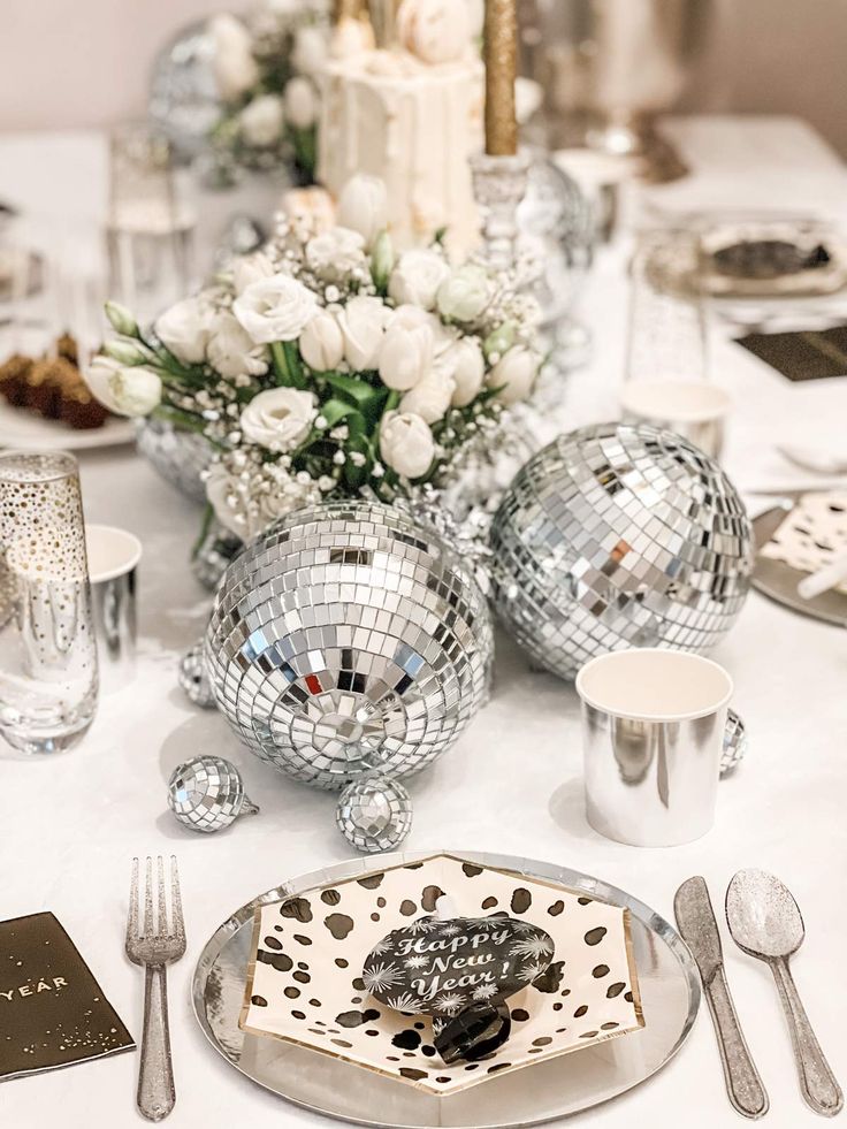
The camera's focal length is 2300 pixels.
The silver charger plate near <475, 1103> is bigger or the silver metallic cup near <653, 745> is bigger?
silver charger plate
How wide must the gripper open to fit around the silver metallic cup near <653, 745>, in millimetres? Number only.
72
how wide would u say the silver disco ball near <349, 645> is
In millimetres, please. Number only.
151
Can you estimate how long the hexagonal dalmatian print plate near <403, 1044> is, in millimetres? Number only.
180
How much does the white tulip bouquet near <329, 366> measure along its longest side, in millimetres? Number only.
259
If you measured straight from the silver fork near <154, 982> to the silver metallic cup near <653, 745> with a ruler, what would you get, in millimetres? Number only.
282
